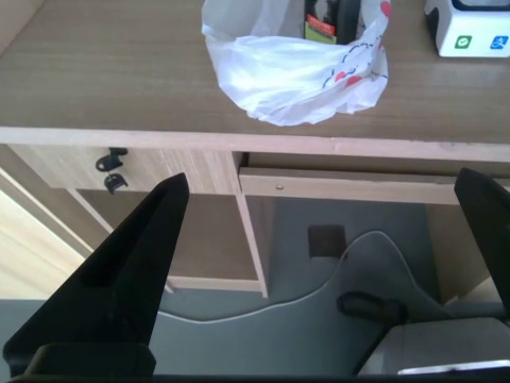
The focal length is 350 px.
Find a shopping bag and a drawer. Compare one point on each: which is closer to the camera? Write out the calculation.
Shopping bag: at (299, 64), depth ~ 34.2 cm
Drawer: at (414, 183), depth ~ 47.4 cm
Depths: 34.2 < 47.4
Closer: shopping bag
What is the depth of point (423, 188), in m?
0.485
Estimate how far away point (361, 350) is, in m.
0.934
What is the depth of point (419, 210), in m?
1.122
